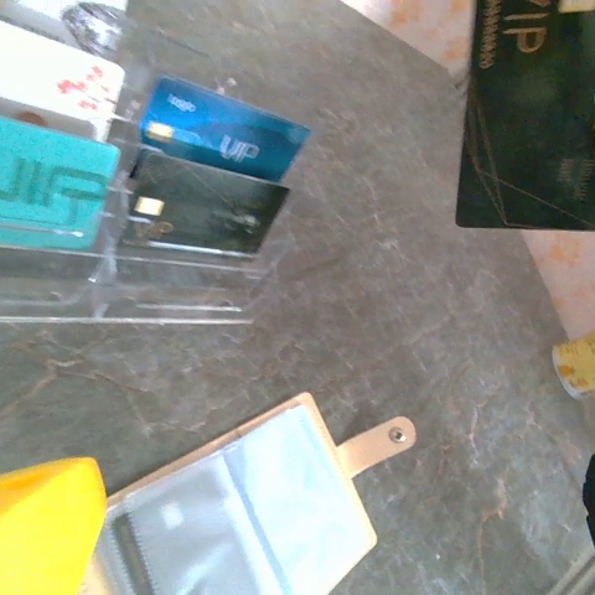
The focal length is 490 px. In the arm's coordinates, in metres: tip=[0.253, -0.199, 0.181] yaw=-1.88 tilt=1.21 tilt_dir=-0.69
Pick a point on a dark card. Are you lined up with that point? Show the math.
Dark card: pixel (542, 124)
Going straight down, the gripper lands at: (60, 556)
Error right in the image ≈ 0.041 m
Error up in the image ≈ 0.101 m
Image right, in the arm's axes = (cos(yaw), sin(yaw)) = (cos(-1.88), sin(-1.88)) = (-0.304, -0.953)
Image up, in the arm's axes = (-sin(yaw), cos(yaw)) = (0.953, -0.304)
Move = error right × image right + error up × image up = 0.041 × (-0.304, -0.953) + 0.101 × (0.953, -0.304) = (0.084, -0.070) m
Target = tip + move = (0.253, -0.199) + (0.084, -0.070) = (0.337, -0.269) m
Length of the move = √(0.084² + (-0.070)²) = 0.109 m
Lined up (within 0.02 m)? 0.109 ≥ 0.02, so no
